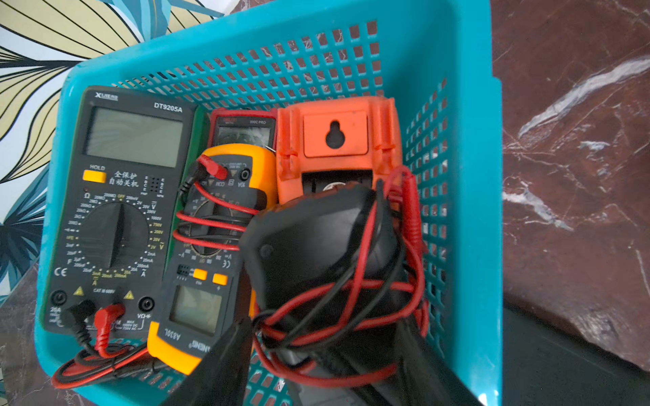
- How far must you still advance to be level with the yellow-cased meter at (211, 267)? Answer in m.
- 0.051 metres
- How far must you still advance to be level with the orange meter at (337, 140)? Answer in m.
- 0.080 metres
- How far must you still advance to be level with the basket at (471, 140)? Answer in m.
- 0.039 metres
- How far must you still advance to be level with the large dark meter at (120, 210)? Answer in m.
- 0.080 metres
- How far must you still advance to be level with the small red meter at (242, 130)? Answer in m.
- 0.152 metres
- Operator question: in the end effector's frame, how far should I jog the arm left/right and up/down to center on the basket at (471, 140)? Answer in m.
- right: 0.066 metres / up: 0.065 metres
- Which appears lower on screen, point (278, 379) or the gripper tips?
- point (278, 379)
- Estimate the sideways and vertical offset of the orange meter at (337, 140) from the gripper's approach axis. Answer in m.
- right: 0.010 metres / up: 0.055 metres
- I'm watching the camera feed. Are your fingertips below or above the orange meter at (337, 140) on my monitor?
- below
